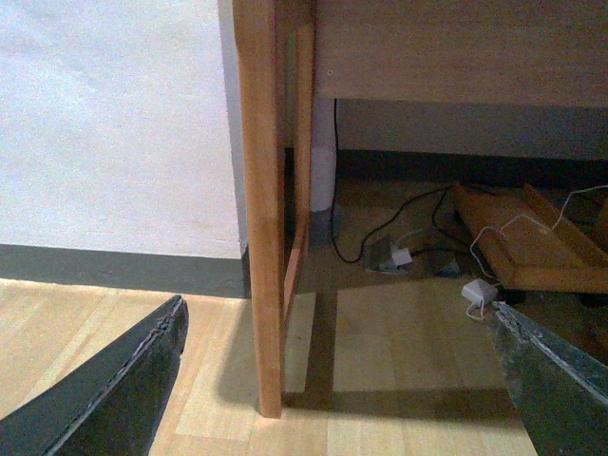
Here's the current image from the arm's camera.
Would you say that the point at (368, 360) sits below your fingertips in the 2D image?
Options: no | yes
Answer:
yes
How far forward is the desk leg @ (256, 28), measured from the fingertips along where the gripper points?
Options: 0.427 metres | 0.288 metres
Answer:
0.288 metres
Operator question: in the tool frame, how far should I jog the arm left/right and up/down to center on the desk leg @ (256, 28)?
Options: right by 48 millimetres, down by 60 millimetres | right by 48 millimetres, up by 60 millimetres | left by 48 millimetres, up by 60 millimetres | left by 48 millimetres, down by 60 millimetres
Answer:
left by 48 millimetres, up by 60 millimetres
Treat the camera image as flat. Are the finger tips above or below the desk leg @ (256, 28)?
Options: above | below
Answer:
below
